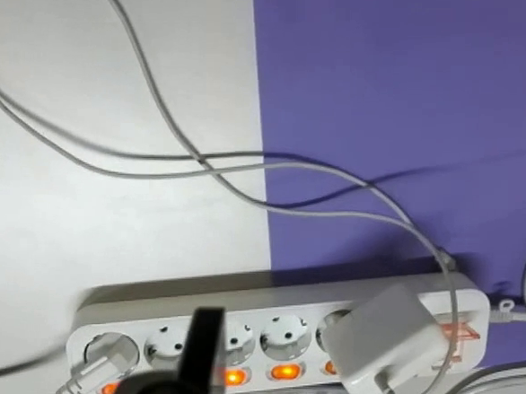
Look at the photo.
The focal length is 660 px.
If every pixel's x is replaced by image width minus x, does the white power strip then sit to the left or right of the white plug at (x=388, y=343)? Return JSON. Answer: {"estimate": "right"}
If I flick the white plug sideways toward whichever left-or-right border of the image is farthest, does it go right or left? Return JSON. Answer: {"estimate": "left"}
